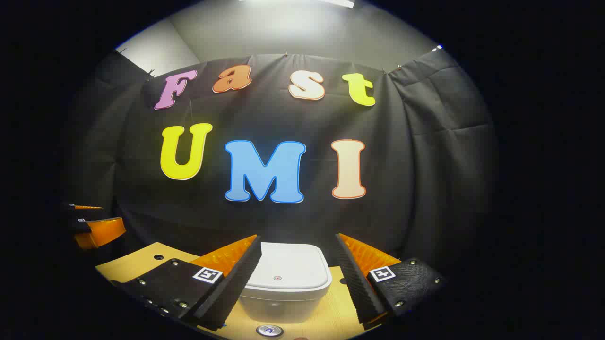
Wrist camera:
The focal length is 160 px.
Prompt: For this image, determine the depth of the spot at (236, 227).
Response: About 593 mm

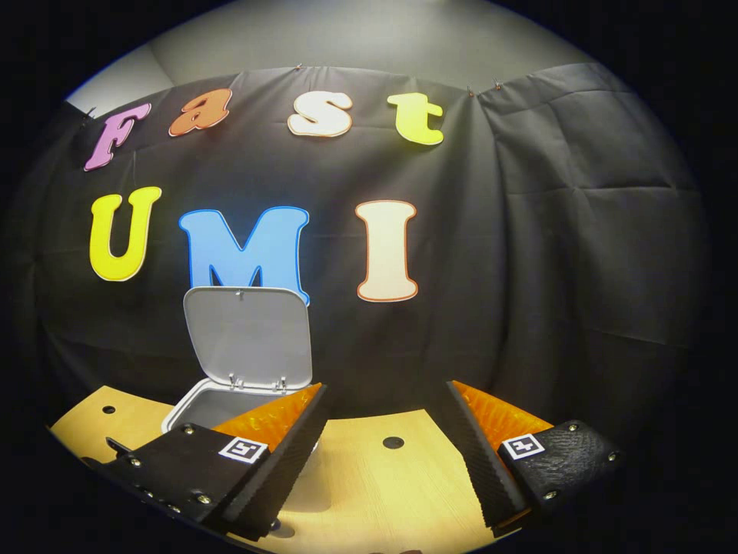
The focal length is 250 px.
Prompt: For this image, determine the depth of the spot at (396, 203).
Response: About 648 mm

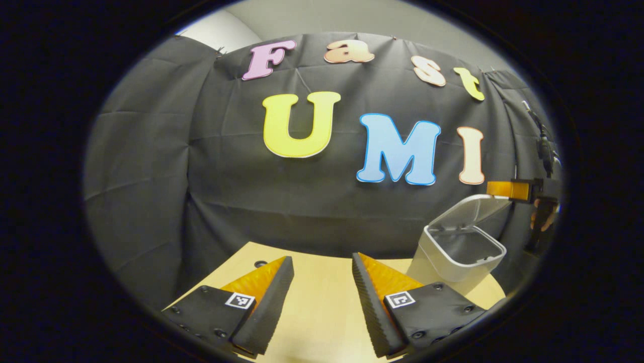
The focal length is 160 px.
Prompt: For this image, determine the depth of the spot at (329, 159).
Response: About 699 mm

